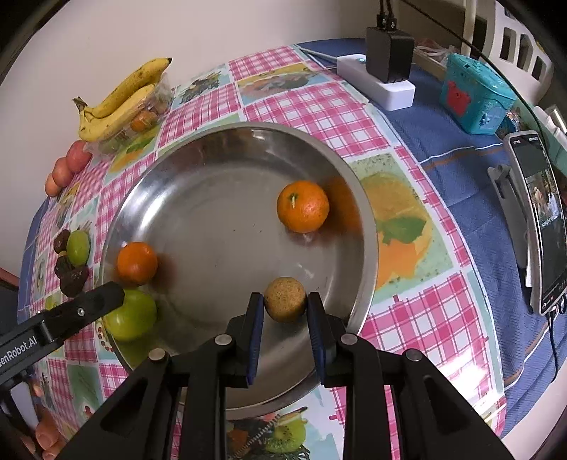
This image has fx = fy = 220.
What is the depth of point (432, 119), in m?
0.17
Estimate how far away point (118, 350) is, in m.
0.12
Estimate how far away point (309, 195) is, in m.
0.14
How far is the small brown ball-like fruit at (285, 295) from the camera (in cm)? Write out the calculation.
Real size ≈ 2.6 cm
Edges: (285, 276), (285, 322)
Size in the image = 322 - 276 = 46 px
Depth = focal length × real size / size in the image = 220 × 2.6 / 46 = 12.4 cm
